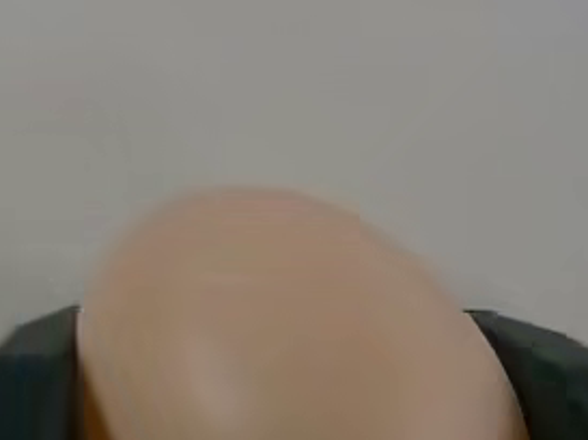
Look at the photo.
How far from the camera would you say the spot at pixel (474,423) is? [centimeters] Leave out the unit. 7.7
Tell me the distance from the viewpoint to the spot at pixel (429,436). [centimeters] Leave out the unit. 7.4
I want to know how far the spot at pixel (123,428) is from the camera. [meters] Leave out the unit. 0.076
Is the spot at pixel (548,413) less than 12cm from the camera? Yes.
